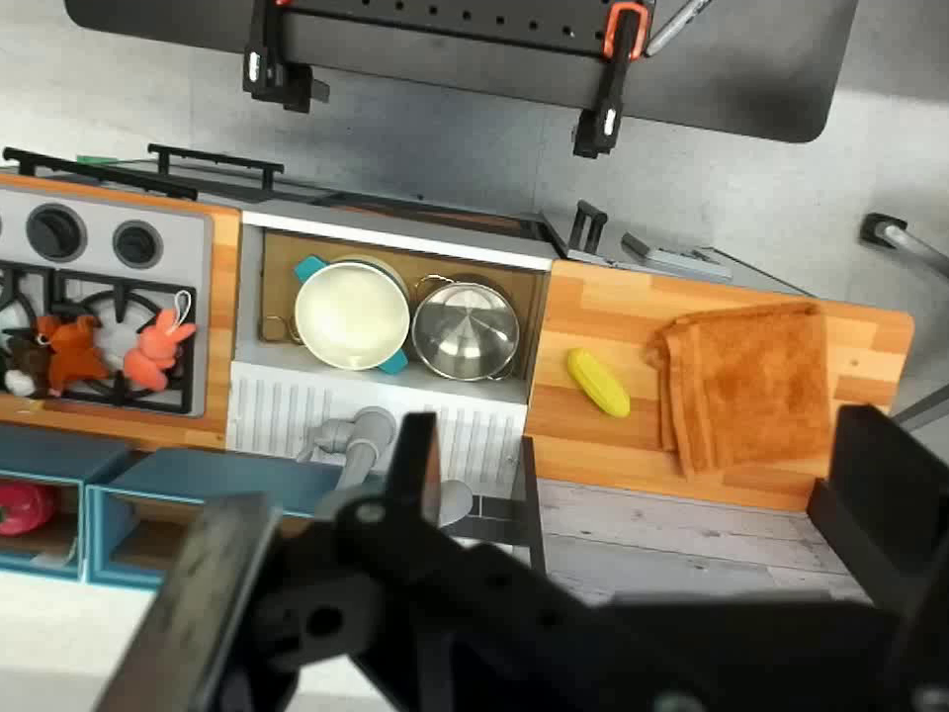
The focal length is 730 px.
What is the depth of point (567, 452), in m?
0.81
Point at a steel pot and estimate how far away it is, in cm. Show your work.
Pixel: (466, 331)
Edges: (410, 329), (519, 333)
Size in pixels = √((519 - 410)² + (333 - 329)²) = 109 px
Actual size ≈ 12.4 cm
Distance = focal length × actual size / size in pixels = 730 × 12.4 / 109 = 83.0 cm
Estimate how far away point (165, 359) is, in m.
0.75
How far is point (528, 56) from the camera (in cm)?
66.3
